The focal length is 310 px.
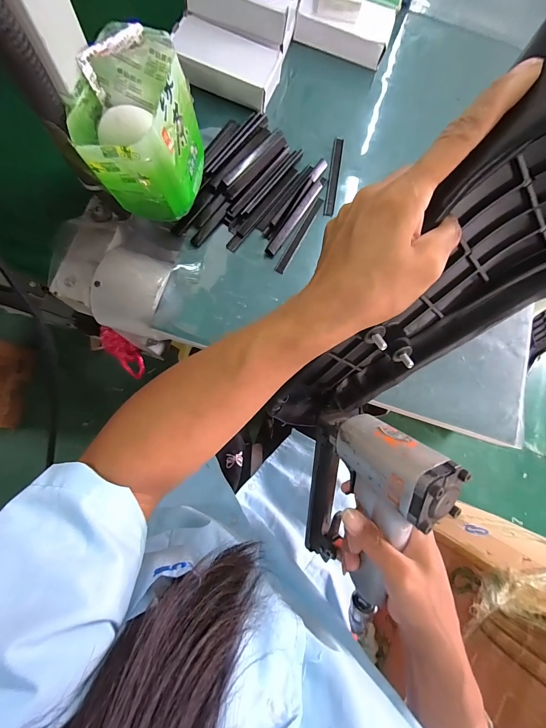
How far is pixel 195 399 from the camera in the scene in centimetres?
20.4

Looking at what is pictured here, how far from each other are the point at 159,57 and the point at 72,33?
0.06m

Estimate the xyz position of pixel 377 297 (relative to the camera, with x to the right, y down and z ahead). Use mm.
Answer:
(57, -36, 171)

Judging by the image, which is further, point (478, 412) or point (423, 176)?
point (478, 412)

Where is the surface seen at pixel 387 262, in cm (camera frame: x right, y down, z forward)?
(6.1, -5.4, 16.4)

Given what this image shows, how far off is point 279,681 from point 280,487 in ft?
0.94

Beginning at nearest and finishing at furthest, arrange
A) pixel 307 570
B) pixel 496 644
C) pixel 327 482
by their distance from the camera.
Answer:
pixel 327 482 → pixel 307 570 → pixel 496 644

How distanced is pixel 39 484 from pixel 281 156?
406 mm

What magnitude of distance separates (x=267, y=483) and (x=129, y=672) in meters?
0.34

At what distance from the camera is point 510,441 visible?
1.142 feet

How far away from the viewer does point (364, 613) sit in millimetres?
300

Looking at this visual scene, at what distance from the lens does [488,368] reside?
0.36 metres

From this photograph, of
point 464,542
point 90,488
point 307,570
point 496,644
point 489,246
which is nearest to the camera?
point 90,488

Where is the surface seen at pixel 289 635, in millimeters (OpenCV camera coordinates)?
(12, 187, 213)

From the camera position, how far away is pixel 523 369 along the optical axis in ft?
1.19

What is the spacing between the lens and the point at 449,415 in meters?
0.34

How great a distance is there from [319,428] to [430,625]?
16.5cm

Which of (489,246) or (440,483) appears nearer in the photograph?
(440,483)

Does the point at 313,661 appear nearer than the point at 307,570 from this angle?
Yes

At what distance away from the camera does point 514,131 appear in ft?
0.48

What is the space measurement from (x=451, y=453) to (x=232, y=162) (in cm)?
116.3

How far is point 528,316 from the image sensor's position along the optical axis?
0.38 metres

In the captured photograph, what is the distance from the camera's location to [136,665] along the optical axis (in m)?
0.14
